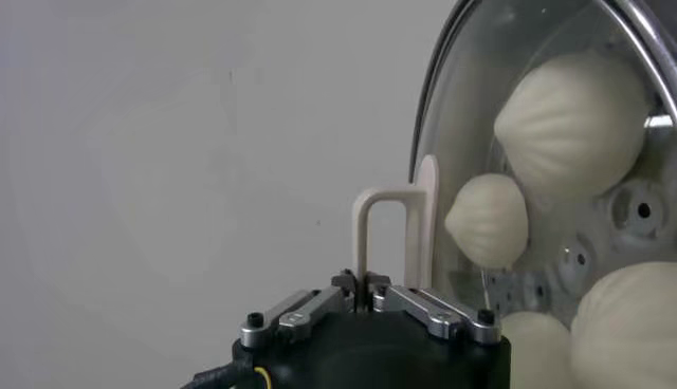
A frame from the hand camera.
Q: Quick one: depth of the surface at x=87, y=35? Tell me briefly.
A: About 20.3 inches from the camera.
Q: Distance of the surface at x=229, y=76 relative to the surface at x=529, y=350? Tell me briefly.
A: 19.8 inches or so.
Q: What's the depth to the surface at x=532, y=249? Tell me briefly.
A: Depth: 9.9 inches.
Q: How far is it from the surface at x=660, y=218 over to the surface at x=15, y=195? Tell me briefly.
A: About 30.0 inches apart.
Q: Q: distance between the surface at x=157, y=50 and the surface at x=532, y=249? Tell me briefly.
A: About 21.9 inches apart.
